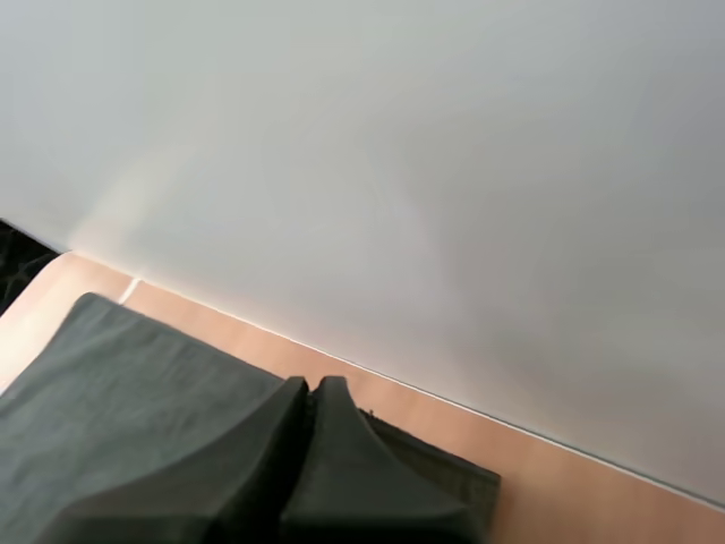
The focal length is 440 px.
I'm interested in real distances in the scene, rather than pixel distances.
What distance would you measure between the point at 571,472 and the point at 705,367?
0.15 meters

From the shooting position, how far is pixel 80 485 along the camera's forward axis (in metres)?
0.38

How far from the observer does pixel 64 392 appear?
45.4cm

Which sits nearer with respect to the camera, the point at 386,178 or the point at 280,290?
the point at 386,178

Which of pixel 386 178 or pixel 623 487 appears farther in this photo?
pixel 623 487

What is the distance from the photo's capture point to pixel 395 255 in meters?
0.17

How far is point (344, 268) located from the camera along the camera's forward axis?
0.20 m

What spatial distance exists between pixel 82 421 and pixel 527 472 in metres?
0.41

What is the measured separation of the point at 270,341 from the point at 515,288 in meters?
0.29

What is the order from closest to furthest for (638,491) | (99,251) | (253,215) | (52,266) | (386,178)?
(386,178) → (253,215) → (638,491) → (99,251) → (52,266)

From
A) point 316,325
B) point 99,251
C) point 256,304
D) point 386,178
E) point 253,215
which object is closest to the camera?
point 386,178

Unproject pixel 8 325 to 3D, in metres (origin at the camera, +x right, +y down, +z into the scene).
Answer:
(-0.482, 0.067, 0.583)

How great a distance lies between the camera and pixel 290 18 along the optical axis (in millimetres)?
96

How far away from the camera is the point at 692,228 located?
96mm

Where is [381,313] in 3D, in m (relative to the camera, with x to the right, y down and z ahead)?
(0.007, 0.019, 0.226)

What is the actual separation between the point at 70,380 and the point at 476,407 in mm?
423

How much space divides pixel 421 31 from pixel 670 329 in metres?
0.11

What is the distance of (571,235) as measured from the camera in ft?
0.37

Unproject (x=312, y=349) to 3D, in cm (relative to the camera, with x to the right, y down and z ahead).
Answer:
(-4.7, 6.3, 37.7)

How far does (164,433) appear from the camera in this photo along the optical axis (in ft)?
1.25

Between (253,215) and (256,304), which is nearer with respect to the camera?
(253,215)

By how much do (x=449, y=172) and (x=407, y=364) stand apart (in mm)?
183

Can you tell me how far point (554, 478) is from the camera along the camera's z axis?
25.8 cm
